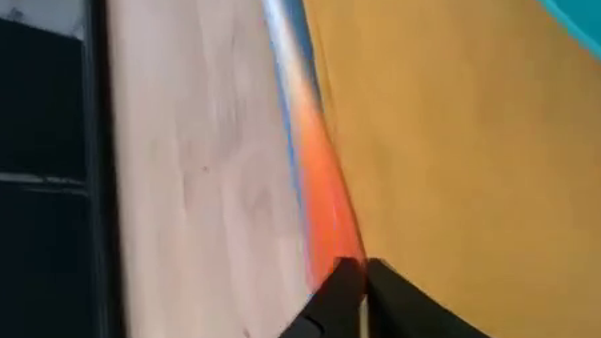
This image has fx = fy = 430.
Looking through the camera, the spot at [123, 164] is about 40 cm away.
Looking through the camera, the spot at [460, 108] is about 15 cm away.
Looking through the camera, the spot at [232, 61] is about 28 cm away.
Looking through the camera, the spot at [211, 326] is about 26 cm away.
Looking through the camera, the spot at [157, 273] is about 33 cm away.
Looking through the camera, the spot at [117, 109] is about 42 cm away.
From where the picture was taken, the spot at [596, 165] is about 12 cm away.
